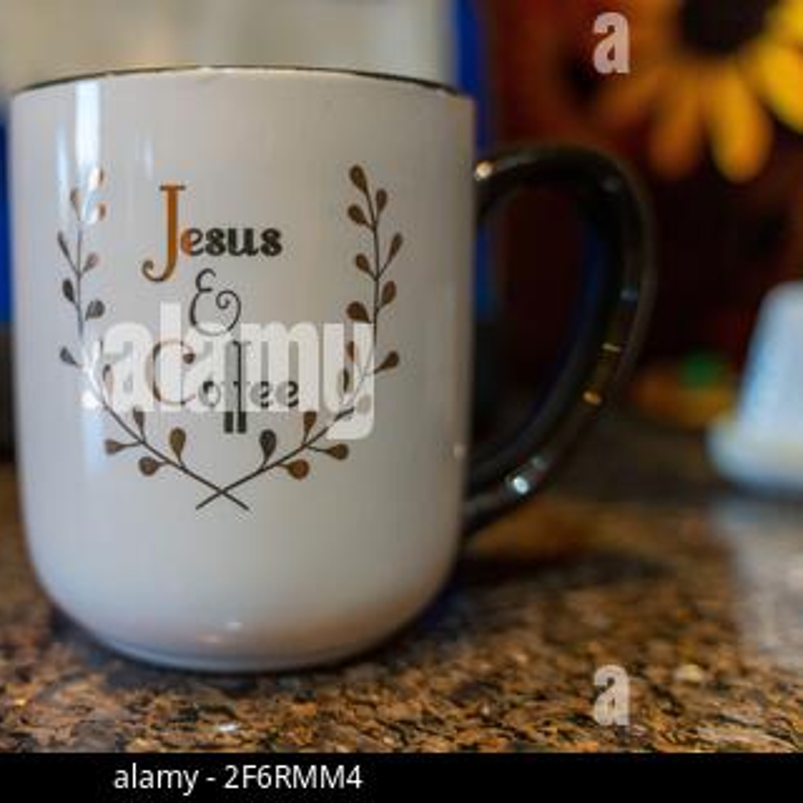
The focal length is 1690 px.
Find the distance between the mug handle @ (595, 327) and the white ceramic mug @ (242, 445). Measured in 3D, the distance from the mug handle @ (595, 327) to the white ceramic mug @ (242, 445) is 9.2 centimeters.
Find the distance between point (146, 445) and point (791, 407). Measured in 3D, the distance from point (146, 445) to point (791, 407) is 24.3 centimeters.
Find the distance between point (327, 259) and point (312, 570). Measured in 3D, the distance from point (327, 259) to point (312, 570) is 5.7 centimeters.
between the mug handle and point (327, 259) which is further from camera Of the mug handle and point (327, 259), the more distant from the viewpoint is the mug handle.
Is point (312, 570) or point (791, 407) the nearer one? Of point (312, 570) and point (791, 407), the lower depth value goes to point (312, 570).
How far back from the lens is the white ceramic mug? Seen from the camera, the white ceramic mug lies at a depth of 30.5 centimeters.
